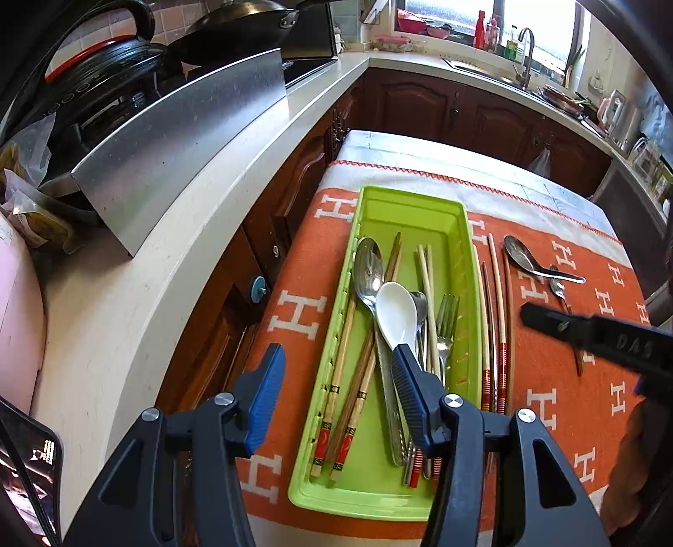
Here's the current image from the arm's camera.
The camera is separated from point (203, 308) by 225 mm.
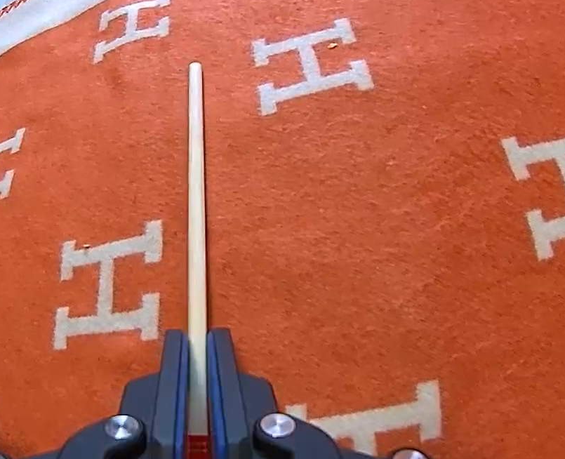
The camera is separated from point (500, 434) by 105 mm.
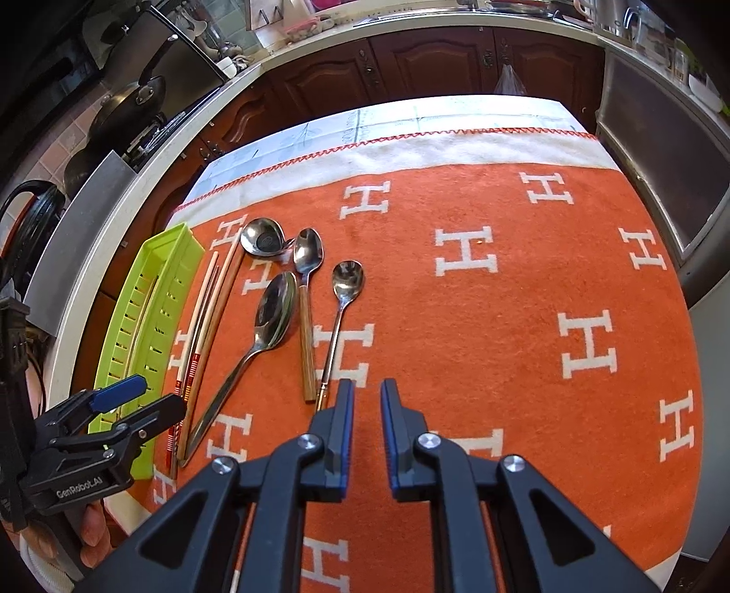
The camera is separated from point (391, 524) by 134 mm.
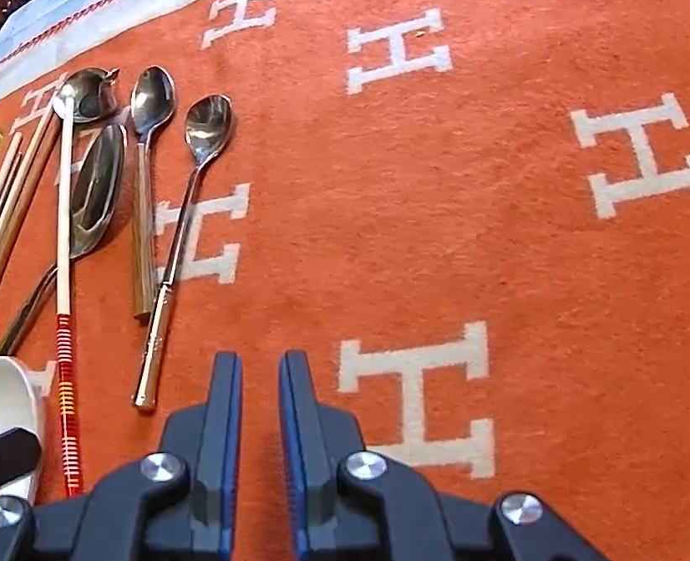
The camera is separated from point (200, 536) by 70 mm.
